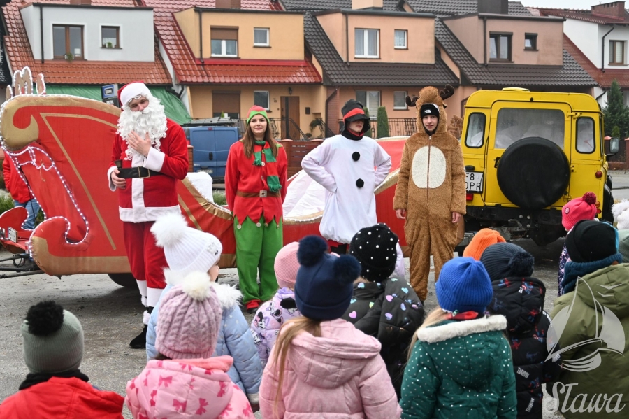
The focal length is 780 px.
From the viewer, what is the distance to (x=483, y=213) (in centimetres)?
966

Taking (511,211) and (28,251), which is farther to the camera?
(511,211)

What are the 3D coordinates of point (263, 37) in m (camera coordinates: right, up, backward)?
(-2.29, 7.75, -35.22)

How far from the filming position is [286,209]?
920 centimetres

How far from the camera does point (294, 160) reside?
2338 cm

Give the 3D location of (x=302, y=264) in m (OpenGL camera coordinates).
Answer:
(-0.05, -0.21, -2.96)

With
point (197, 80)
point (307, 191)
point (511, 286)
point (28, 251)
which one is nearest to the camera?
point (511, 286)

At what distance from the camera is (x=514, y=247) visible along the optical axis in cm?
383

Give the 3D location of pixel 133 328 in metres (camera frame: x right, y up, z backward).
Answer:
(-1.59, -1.04, -6.86)

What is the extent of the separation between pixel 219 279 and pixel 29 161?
9.76ft

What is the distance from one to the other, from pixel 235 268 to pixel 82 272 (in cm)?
349

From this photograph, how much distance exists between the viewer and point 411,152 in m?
7.11

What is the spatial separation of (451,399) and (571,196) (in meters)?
6.66

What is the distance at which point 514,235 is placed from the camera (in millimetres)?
9812

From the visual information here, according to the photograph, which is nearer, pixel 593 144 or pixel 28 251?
pixel 28 251

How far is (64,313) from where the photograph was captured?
2.85 m

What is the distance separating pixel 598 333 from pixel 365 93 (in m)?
33.8

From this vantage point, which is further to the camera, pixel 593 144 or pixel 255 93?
pixel 255 93

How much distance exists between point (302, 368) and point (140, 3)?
35.4m

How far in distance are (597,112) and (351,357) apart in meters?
7.59

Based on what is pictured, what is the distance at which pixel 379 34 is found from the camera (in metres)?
36.8

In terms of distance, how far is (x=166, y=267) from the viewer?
6.07 metres

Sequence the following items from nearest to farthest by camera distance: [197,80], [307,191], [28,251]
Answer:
[28,251], [307,191], [197,80]
